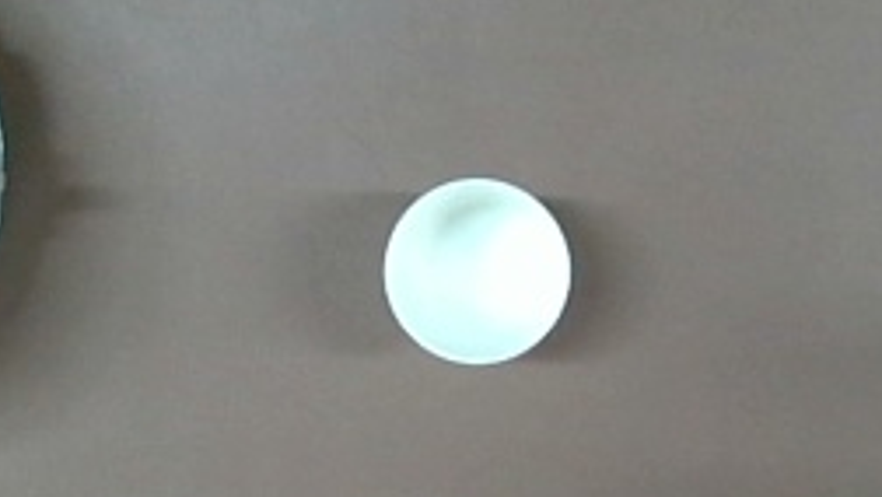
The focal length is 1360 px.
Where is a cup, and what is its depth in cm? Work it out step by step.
Pixel: (481, 250)
Opposite edges: (386, 271), (568, 271)
Size in the image = 568 - 386 = 182 px
Real size ≈ 7.6 cm
Depth = focal length · real size / size in the image = 1360 · 7.6 / 182 = 56.8 cm
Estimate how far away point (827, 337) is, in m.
0.650
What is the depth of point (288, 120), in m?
0.640
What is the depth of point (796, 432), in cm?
65.7
